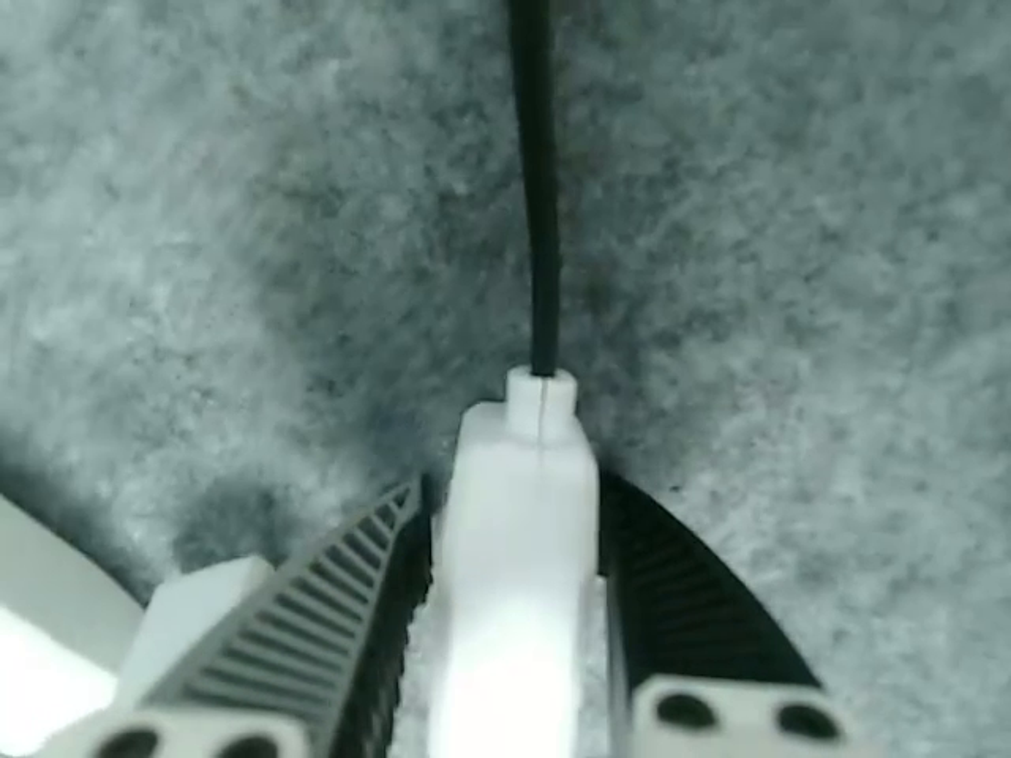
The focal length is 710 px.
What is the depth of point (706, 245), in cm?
10.3
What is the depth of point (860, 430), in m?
0.117
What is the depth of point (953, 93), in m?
0.097
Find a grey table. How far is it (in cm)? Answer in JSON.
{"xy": [822, 237], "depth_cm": 10.4}
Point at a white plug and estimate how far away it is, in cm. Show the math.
Pixel: (522, 520)
Edges: (440, 560), (598, 568)
Span in pixels = √((598 − 440)² + (568 − 560)²) = 158 px
Real span ≈ 2.3 cm
Distance = focal length × real span / span in pixels = 710 × 2.3 / 158 = 10.3 cm
